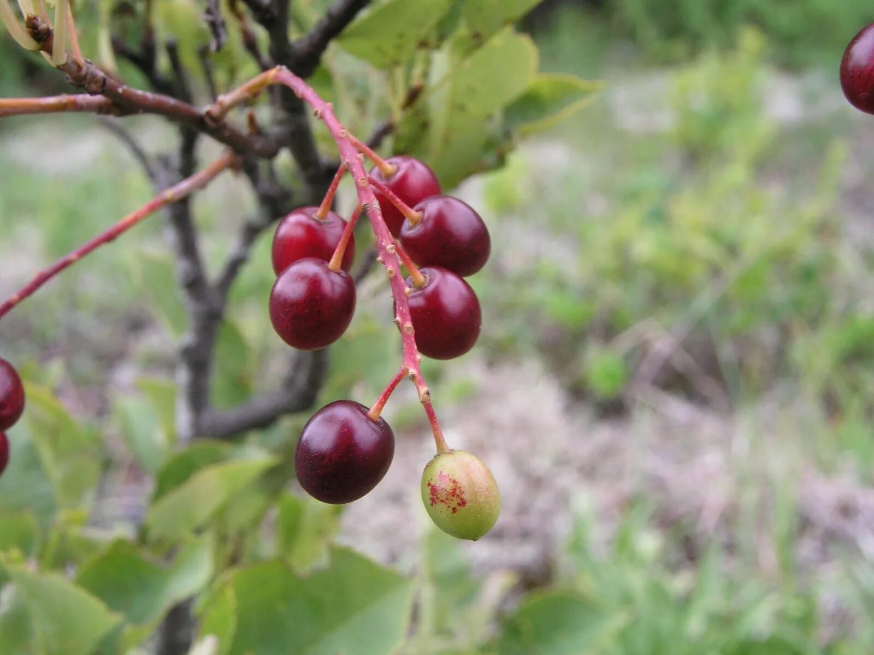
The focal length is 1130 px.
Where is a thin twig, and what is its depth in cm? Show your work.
Location: (155, 103)
Edges: (27, 26), (273, 155)
Apparent size = √((273 − 27)² + (155 − 26)²) = 278 px
Real size ≈ 2.9 cm
Depth = focal length × real size / apparent size = 1130 × 2.9 / 278 = 11.8 cm
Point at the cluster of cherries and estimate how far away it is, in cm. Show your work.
Location: (435, 320)
Edges: (371, 152), (440, 527)
Apparent size = √((440 − 371)² + (527 − 152)²) = 381 px
Real size ≈ 3.5 cm
Depth = focal length × real size / apparent size = 1130 × 3.5 / 381 = 10.4 cm
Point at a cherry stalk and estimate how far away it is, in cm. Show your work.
Location: (366, 205)
Edges: (275, 69), (448, 449)
Apparent size = √((448 − 275)² + (449 − 69)²) = 418 px
Real size ≈ 3.7 cm
Depth = focal length × real size / apparent size = 1130 × 3.7 / 418 = 10.0 cm
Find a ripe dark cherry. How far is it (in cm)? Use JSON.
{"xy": [343, 452], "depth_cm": 9.7}
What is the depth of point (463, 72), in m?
0.140
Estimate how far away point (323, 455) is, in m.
0.098
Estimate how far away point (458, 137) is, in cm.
14.6
